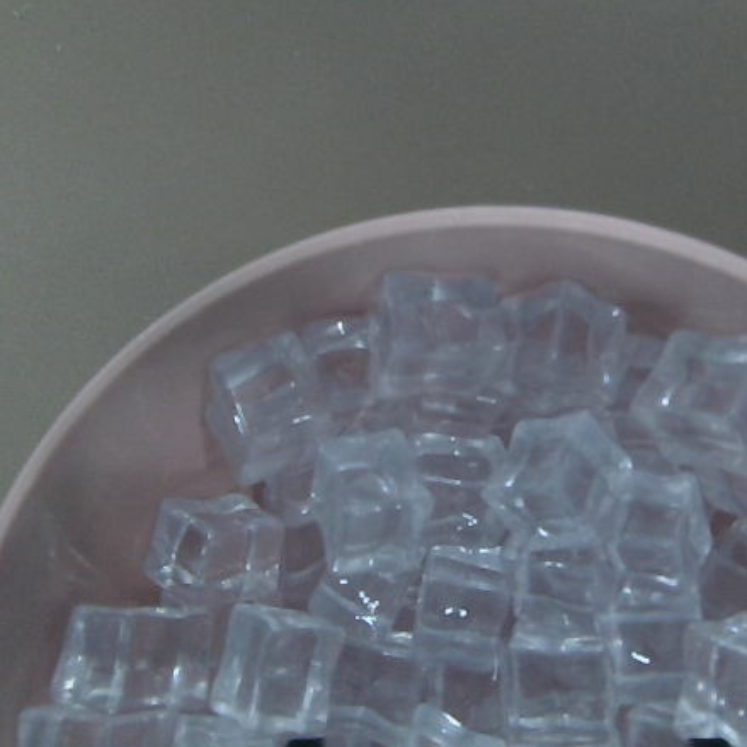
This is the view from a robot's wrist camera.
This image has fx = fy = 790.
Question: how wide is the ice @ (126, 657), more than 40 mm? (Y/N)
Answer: N

